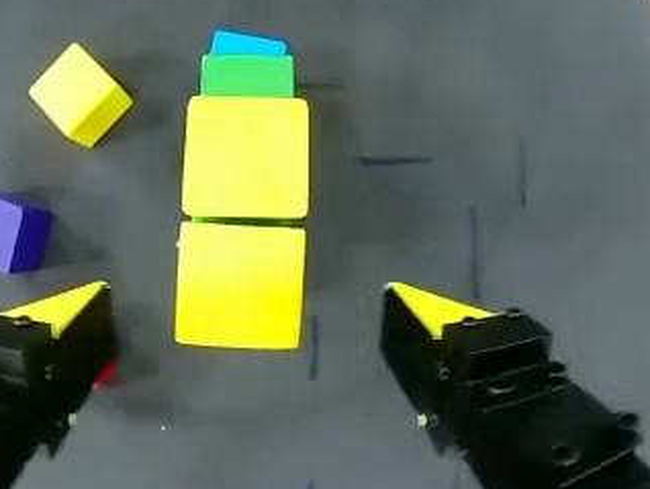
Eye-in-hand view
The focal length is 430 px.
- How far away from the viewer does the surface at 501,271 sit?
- about 21.4 centimetres
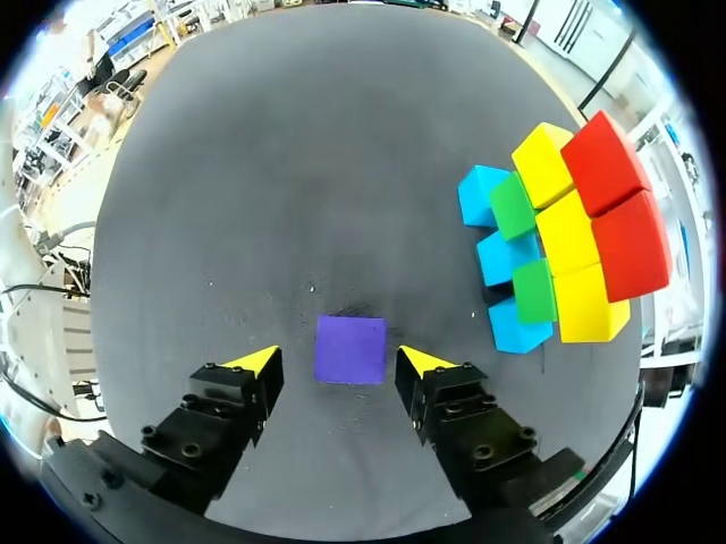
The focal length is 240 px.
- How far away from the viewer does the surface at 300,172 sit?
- about 15.0 centimetres
